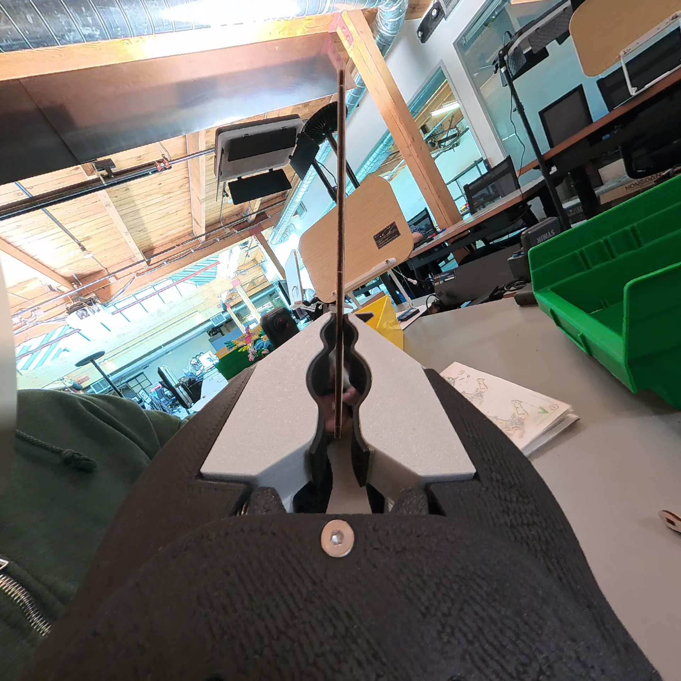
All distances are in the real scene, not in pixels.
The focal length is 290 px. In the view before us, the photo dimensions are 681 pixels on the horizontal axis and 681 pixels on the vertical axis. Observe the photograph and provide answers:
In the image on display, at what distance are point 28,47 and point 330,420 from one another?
2.38 meters

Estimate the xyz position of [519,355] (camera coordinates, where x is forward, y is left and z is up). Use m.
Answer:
(0.347, -0.218, -0.018)

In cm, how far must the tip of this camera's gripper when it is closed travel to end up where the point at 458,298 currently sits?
68.5

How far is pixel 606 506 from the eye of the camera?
165 millimetres

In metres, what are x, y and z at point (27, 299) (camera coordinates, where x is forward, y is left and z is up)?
(4.758, 5.212, 0.688)

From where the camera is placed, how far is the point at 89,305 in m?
4.93

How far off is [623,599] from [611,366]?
0.14 m

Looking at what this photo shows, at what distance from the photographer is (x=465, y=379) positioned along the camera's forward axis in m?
0.34

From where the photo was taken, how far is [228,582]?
1.77 inches

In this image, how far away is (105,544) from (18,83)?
2954mm

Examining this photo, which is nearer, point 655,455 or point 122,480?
point 655,455

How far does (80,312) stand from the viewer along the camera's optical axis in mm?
4723

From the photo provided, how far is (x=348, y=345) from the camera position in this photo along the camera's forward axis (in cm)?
12.9

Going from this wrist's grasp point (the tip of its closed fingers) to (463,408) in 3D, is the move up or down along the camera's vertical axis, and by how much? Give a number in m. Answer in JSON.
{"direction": "down", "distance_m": 0.033}

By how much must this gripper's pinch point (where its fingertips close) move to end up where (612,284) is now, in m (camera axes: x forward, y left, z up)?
(0.170, -0.307, 0.050)

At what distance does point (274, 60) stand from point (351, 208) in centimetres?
265.6

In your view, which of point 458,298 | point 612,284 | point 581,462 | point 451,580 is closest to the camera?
point 451,580

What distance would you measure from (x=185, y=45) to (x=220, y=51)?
286mm

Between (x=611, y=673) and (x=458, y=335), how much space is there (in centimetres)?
50.1

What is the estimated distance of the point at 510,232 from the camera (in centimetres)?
220.9

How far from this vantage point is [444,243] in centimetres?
218.7

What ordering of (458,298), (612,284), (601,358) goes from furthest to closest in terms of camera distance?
(458,298)
(612,284)
(601,358)

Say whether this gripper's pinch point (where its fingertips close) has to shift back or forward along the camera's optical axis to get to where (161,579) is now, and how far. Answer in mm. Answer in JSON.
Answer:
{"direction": "back", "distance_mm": 108}

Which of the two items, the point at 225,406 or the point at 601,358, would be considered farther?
the point at 601,358

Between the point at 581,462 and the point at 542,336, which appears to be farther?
the point at 542,336

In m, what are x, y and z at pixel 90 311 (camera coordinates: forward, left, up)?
(4.830, 4.230, 0.495)

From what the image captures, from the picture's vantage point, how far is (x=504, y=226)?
170.0cm
